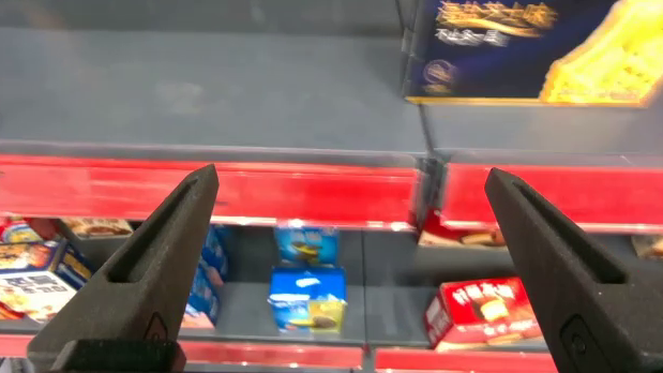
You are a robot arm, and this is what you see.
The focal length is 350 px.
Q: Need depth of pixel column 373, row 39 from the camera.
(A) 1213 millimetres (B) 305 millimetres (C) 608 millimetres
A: B
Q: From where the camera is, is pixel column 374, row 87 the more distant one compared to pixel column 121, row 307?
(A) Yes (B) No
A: A
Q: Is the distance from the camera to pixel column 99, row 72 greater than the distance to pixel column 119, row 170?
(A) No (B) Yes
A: B
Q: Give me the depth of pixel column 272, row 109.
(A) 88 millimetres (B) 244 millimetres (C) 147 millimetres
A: B
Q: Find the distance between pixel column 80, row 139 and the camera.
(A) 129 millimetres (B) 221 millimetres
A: B
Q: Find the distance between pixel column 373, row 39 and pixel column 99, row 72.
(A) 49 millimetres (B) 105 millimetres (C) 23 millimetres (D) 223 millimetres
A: D
